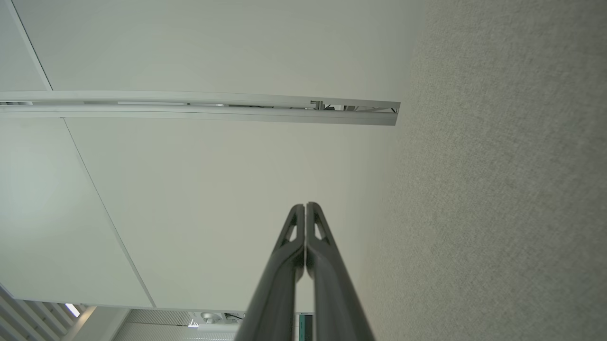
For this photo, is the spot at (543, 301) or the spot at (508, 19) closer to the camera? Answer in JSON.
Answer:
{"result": "spot at (543, 301)"}
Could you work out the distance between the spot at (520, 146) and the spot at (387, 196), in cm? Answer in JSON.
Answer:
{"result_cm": 26.2}
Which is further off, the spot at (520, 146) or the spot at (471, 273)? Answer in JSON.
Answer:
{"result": "spot at (471, 273)"}
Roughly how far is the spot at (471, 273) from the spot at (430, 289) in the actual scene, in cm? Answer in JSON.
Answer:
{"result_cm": 6.7}
